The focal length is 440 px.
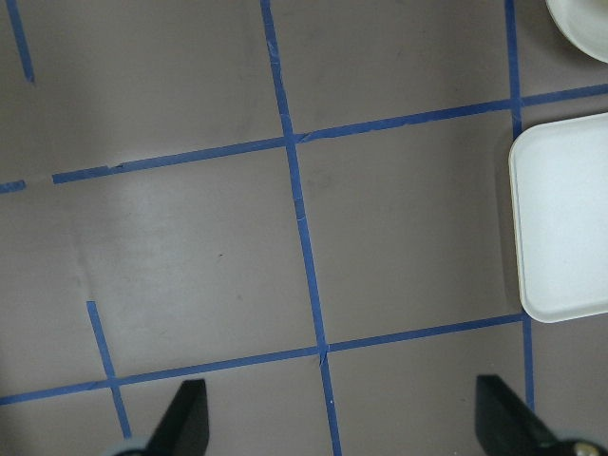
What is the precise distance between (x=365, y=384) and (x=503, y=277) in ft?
0.667

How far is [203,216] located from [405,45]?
0.272 meters

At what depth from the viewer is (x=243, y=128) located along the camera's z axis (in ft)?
1.496

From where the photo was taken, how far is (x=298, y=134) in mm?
459

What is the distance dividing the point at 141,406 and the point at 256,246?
0.782ft

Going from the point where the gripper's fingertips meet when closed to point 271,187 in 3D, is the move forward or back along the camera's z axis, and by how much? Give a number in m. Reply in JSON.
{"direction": "forward", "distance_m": 0.310}

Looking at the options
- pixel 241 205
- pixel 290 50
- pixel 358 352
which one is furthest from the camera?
pixel 358 352

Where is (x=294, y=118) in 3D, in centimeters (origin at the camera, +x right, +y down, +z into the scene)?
(-1.2, -11.5, 45.5)

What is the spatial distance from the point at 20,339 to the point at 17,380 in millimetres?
52

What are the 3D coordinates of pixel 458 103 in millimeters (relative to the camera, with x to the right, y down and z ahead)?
(159, -131, 457)

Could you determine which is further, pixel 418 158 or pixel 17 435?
pixel 17 435

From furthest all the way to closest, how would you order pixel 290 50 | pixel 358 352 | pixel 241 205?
pixel 358 352 → pixel 241 205 → pixel 290 50

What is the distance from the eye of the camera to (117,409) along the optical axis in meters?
0.520

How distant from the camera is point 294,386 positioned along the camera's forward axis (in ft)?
1.719

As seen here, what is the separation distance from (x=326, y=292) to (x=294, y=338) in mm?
67

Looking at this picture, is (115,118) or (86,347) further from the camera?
(86,347)

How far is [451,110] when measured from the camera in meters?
0.458

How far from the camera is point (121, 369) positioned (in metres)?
0.509

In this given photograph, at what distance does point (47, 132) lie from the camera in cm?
45.2

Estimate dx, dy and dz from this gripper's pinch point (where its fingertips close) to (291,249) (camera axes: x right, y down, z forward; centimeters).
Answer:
(-2.8, -3.6, 32.6)

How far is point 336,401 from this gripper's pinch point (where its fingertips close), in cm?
40.0

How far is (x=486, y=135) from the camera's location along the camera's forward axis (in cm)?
46.4

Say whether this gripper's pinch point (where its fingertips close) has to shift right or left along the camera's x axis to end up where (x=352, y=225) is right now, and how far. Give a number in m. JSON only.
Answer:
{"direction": "right", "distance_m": 0.040}

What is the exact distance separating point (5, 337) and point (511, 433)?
0.552 metres

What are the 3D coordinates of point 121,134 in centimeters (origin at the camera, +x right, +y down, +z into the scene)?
(-18.9, -9.8, 45.4)

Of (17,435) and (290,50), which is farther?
(17,435)

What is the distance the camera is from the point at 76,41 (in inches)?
17.05
